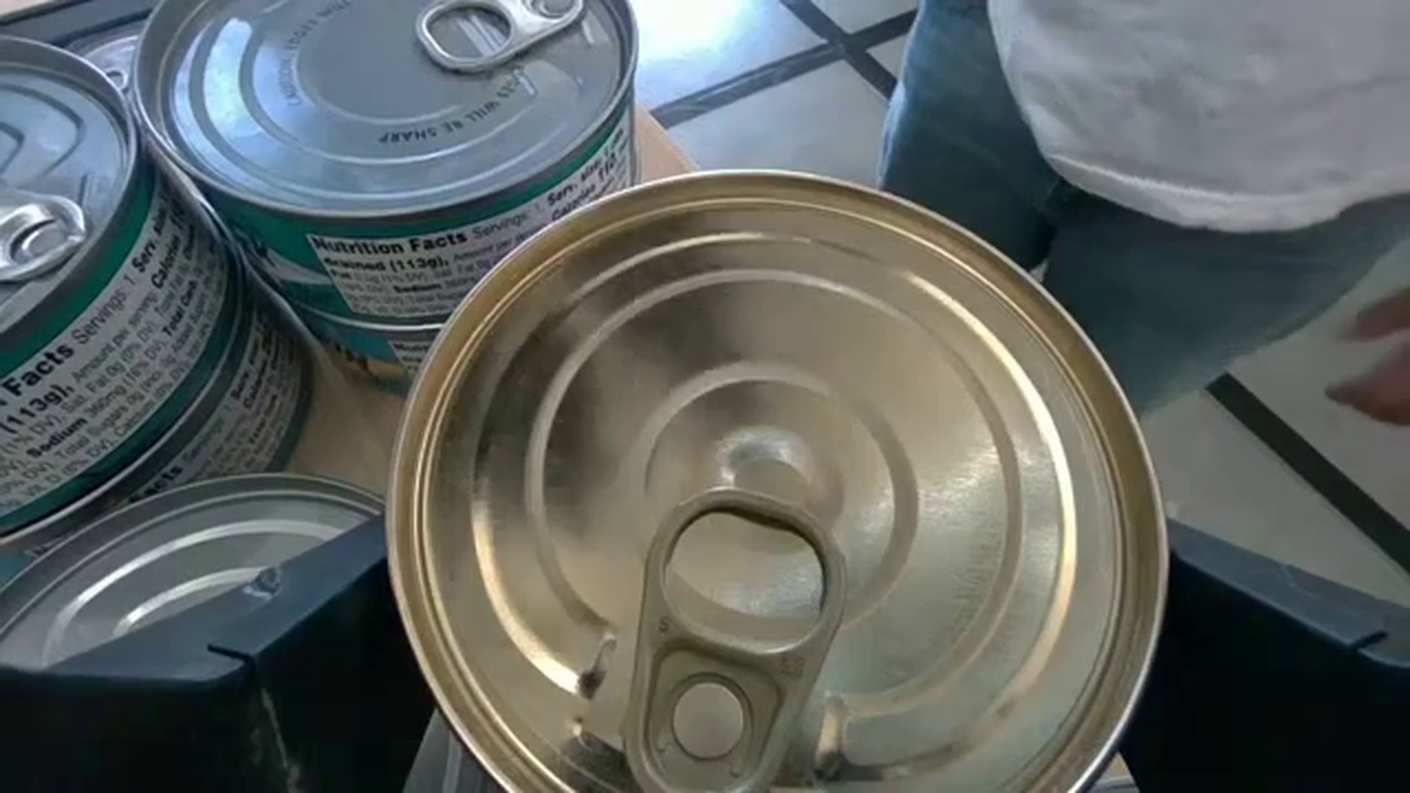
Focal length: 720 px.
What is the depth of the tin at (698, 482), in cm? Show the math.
Physical size ≈ 8.5 cm
Edge pixels: (393, 481), (1155, 485)
Apparent size = √((1155 − 393)² + (485 − 481)²) = 762 px
Depth = focal length × physical size / apparent size = 720 × 8.5 / 762 = 8.0 cm
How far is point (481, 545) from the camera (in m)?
0.080
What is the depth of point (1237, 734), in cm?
7.1
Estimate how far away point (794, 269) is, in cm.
9.3
